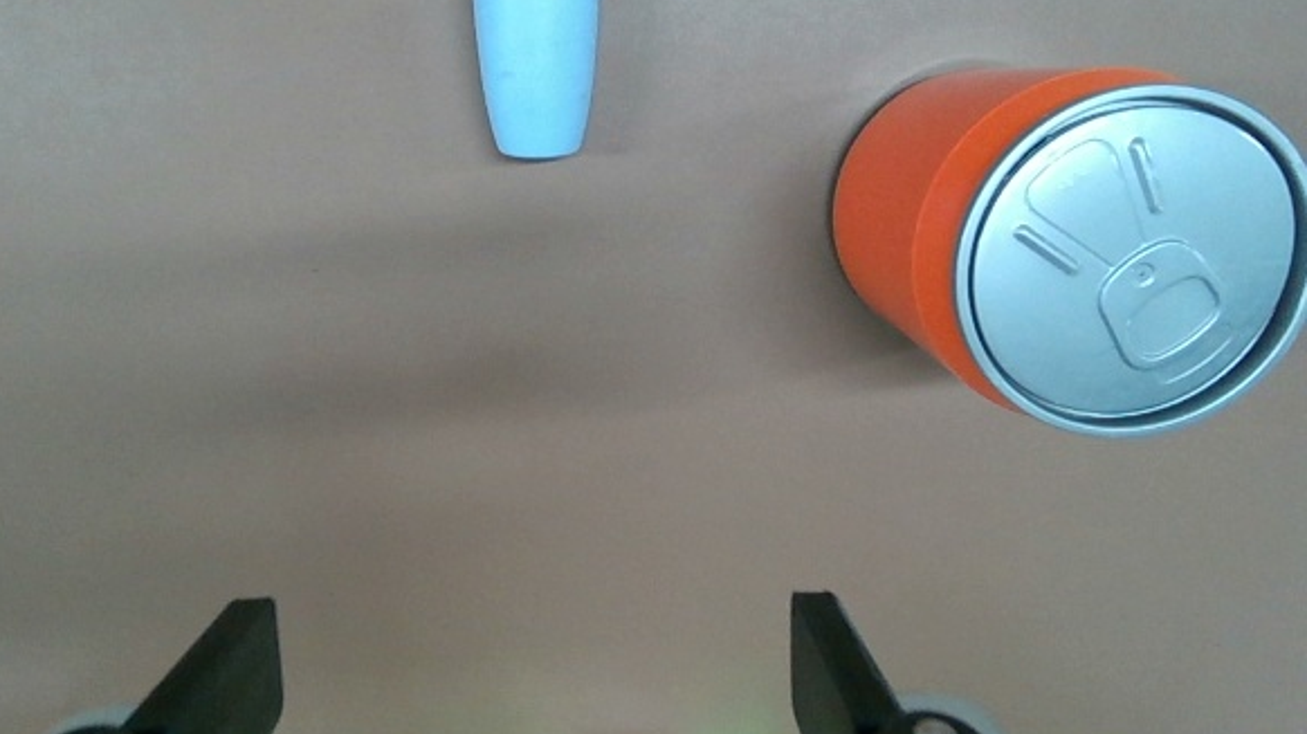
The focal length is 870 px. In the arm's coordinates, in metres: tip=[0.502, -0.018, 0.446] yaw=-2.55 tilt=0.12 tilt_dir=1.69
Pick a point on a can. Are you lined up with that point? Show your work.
Can: at (1079, 236)
Going straight down, the gripper lands at: (607, 233)
Offset right in the image ≈ 0.221 m
Offset up in the image ≈ 0.028 m
Image right, in the arm's axes = (cos(yaw), sin(yaw)) = (cos(-2.55), sin(-2.55)) = (-0.830, -0.558)
Image up, in the arm's axes = (-sin(yaw), cos(yaw)) = (0.558, -0.830)
Move = offset right · image right + offset up · image up = 0.221 · (-0.830, -0.558) + 0.028 · (0.558, -0.830) = (-0.168, -0.147) m
Goal = tip + move = (0.502, -0.018) + (-0.168, -0.147) = (0.334, -0.165) m
Length of the move = √((-0.168)² + (-0.147)²) = 0.223 m
Lined up (within 0.02 m)? 0.223 ≥ 0.02, so no
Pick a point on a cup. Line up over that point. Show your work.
Cup: at (535, 23)
Going straight down, the gripper lands at: (607, 233)
Offset right in the image ≈ -0.039 m
Offset up in the image ≈ 0.134 m
Image right, in the arm's axes = (cos(yaw), sin(yaw)) = (cos(-2.55), sin(-2.55)) = (-0.830, -0.558)
Image up, in the arm's axes = (-sin(yaw), cos(yaw)) = (0.558, -0.830)
Move = offset right · image right + offset up · image up = -0.039 · (-0.830, -0.558) + 0.134 · (0.558, -0.830) = (0.107, -0.089) m
Goal = tip + move = (0.502, -0.018) + (0.107, -0.089) = (0.609, -0.107) m
Length of the move = √(0.107² + (-0.089)²) = 0.139 m
Lined up before the move (within 0.02 m)? 0.139 ≥ 0.02, so no
